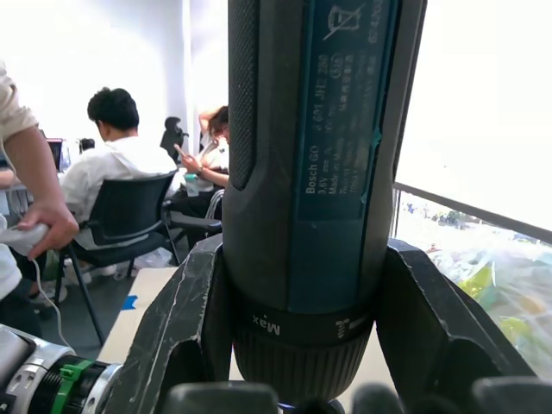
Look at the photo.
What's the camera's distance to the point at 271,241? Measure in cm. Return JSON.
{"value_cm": 6.5}
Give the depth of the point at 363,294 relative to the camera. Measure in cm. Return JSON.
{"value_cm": 7.3}
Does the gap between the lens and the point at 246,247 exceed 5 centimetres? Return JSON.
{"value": true}
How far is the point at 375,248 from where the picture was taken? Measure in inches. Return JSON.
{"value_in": 2.7}
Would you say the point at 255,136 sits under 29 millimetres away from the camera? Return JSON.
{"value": false}
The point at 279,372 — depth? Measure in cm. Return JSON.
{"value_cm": 7.8}
